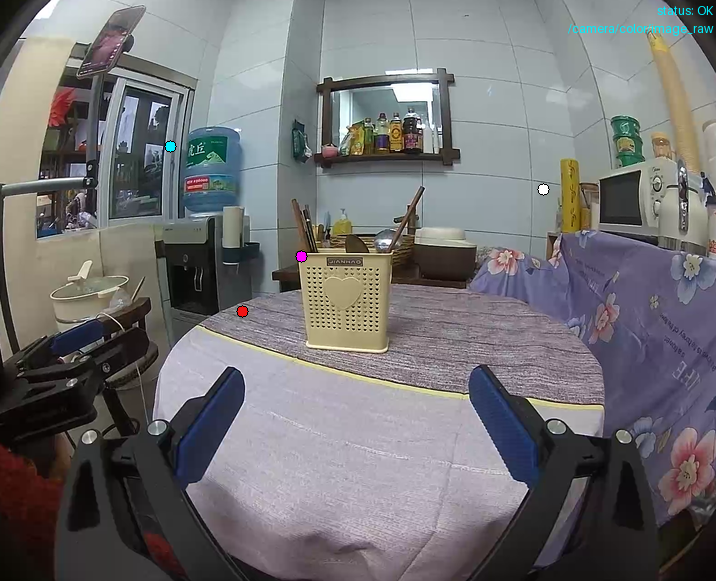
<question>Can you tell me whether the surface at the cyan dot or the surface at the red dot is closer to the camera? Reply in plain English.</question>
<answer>The surface at the red dot is nearer the lens.</answer>
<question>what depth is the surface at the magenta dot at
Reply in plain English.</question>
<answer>Somewhere near 16.2in.</answer>
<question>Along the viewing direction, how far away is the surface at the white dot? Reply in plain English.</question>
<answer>Estimated at 46.2in.</answer>
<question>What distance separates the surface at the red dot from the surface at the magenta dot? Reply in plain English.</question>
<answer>Straight line: 11.9in.</answer>
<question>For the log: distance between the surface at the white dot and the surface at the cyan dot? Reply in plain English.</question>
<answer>They're about 75.6in apart.</answer>
